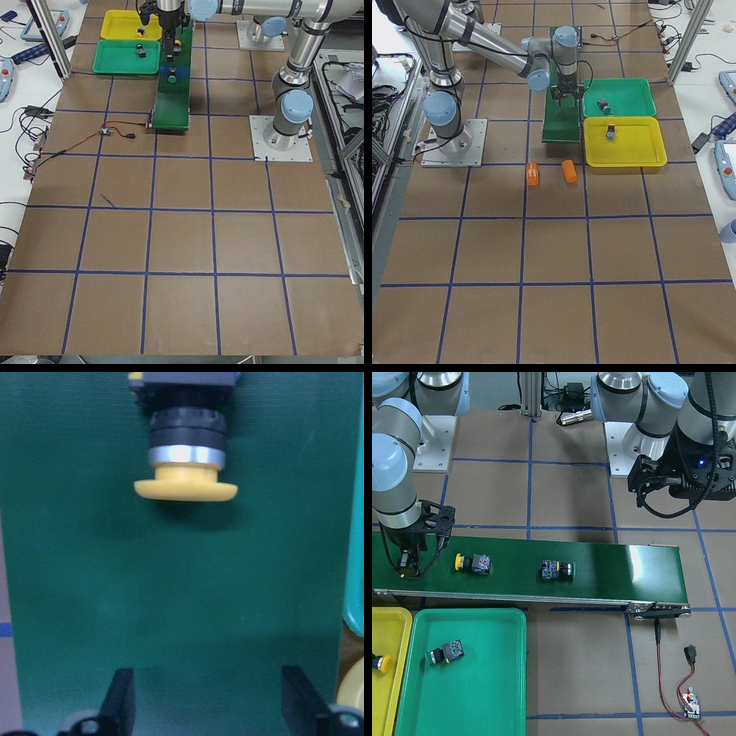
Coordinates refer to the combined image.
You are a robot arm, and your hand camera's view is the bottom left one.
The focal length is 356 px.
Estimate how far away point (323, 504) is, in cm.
15.3
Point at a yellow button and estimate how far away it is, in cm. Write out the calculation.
Location: (187, 488)
Edge pixels: (186, 463), (186, 500)
Span in the image = 500 − 463 = 37 px
Actual span ≈ 1.3 cm
Depth = focal length × actual span / span in the image = 356 × 1.3 / 37 = 12.5 cm
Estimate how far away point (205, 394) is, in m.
0.127
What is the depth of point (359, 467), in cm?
19.4
